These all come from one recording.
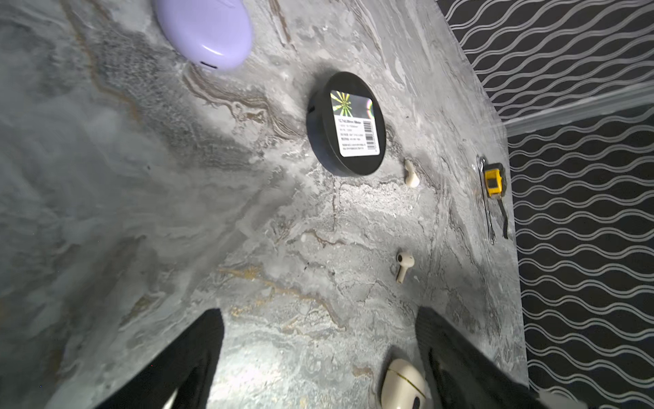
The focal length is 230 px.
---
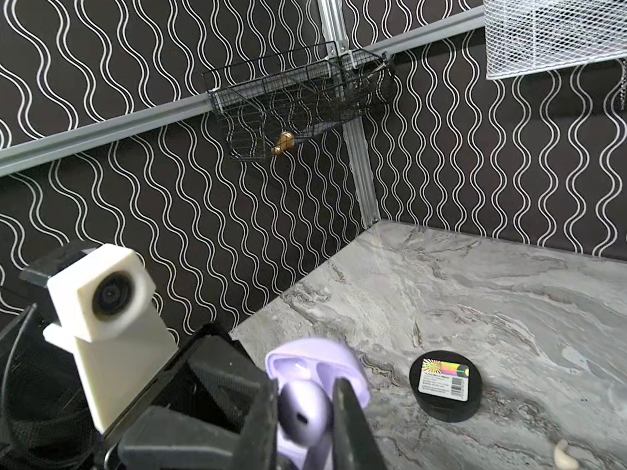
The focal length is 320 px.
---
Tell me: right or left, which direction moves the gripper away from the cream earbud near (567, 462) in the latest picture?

Left

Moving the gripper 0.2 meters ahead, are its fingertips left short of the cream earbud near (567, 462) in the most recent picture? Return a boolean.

False

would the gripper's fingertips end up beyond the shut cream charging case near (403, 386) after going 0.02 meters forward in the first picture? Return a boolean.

False

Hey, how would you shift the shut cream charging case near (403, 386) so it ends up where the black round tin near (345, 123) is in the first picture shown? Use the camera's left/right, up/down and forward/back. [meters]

0.054 meters left, 0.210 meters up, 0.018 meters back

